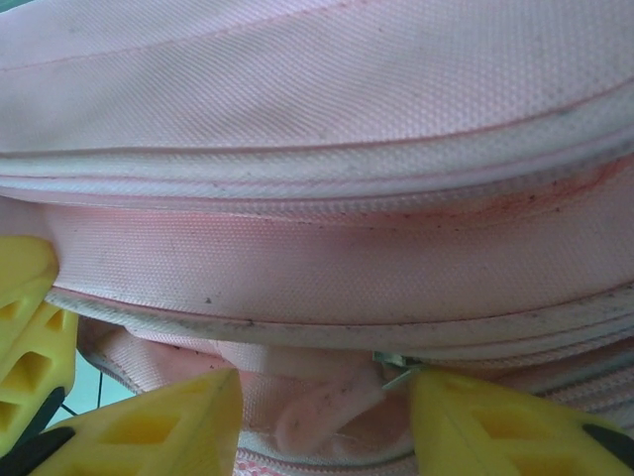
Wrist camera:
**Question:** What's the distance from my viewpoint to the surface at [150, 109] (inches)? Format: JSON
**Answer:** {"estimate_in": 3.3}

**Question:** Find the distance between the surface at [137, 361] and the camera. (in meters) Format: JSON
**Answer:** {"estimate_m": 0.110}

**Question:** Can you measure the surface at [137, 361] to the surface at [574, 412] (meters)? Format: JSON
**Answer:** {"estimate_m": 0.105}

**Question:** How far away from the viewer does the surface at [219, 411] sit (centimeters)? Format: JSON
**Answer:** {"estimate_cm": 7.7}

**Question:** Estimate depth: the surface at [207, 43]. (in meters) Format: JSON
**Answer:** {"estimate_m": 0.089}

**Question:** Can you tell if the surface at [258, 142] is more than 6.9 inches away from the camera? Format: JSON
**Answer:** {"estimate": false}

